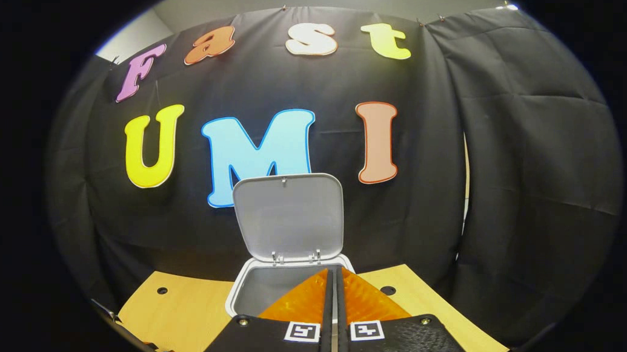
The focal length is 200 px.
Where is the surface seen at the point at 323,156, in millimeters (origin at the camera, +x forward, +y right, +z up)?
(555, 29, 65)

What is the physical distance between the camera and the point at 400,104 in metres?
0.583

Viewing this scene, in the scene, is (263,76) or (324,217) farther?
(263,76)

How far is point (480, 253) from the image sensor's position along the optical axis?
44.7cm

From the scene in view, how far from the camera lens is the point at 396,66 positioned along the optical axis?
57.1 cm

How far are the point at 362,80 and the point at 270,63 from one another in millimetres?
307

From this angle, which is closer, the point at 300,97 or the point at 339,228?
the point at 339,228

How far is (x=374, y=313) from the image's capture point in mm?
70

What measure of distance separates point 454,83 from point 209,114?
2.890 ft

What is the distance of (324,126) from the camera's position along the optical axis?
21.62 inches

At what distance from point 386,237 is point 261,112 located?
2.065 ft

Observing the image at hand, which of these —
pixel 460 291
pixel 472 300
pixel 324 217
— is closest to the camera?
pixel 324 217

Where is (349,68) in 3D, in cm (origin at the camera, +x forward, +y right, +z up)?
(54.9, 10.9, 41.0)

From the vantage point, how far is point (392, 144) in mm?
594

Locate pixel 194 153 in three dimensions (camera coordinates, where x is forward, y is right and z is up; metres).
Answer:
(0.512, -0.367, 0.082)

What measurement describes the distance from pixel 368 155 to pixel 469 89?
1.639 ft

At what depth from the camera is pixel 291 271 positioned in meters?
0.327

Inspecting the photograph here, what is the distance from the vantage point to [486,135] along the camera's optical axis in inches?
17.08

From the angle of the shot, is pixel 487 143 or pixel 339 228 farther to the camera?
pixel 487 143

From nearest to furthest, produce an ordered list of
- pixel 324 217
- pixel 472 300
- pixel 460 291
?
pixel 324 217 < pixel 472 300 < pixel 460 291

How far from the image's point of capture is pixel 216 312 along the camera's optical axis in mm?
389

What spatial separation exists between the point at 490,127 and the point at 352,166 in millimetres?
498

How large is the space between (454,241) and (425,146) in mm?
448
